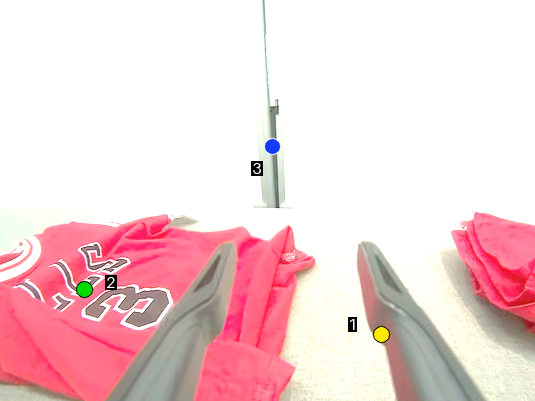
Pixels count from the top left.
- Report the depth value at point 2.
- ~29.3 cm.
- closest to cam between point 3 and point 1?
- Point 1.
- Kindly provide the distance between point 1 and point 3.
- ~74.0 cm.
